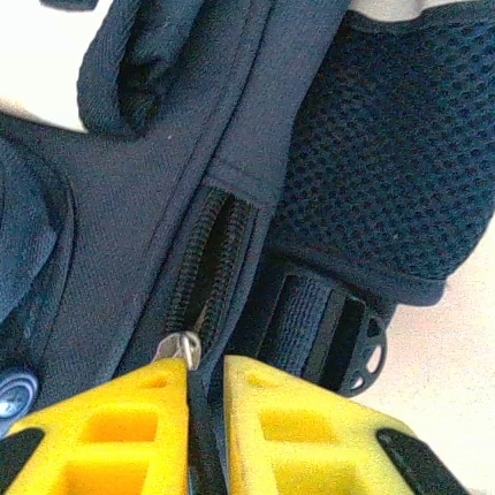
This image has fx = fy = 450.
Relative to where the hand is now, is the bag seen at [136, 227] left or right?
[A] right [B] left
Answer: [B] left
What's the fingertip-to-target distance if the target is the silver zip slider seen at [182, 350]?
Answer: 9 millimetres
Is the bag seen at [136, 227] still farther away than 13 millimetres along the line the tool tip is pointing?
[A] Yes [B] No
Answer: [A] Yes
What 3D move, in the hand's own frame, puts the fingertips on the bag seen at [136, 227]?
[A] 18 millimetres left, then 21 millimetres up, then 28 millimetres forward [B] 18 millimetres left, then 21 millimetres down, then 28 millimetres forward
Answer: [A] 18 millimetres left, then 21 millimetres up, then 28 millimetres forward
